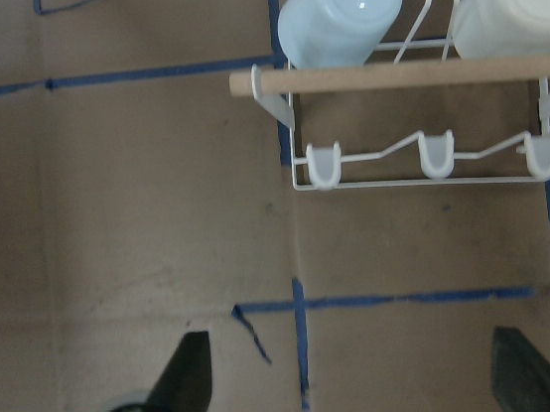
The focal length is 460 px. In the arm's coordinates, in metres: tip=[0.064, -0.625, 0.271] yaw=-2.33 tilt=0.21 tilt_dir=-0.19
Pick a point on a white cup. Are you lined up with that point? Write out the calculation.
White cup: at (340, 12)
Where the gripper would land: (362, 261)
Gap right in the image ≈ -0.008 m
Gap up in the image ≈ 0.168 m
Image right, in the arm's axes = (cos(yaw), sin(yaw)) = (cos(-2.33), sin(-2.33)) = (-0.688, -0.725)
Image up, in the arm's axes = (-sin(yaw), cos(yaw)) = (0.725, -0.688)
Move = gap right × image right + gap up × image up = -0.008 × (-0.688, -0.725) + 0.168 × (0.725, -0.688) = (0.127, -0.110) m
New position = tip + move = (0.064, -0.625) + (0.127, -0.110) = (0.191, -0.735) m
Length of the move = √(0.127² + (-0.110)²) = 0.168 m
Lined up (within 0.02 m)? 0.168 ≥ 0.02, so no
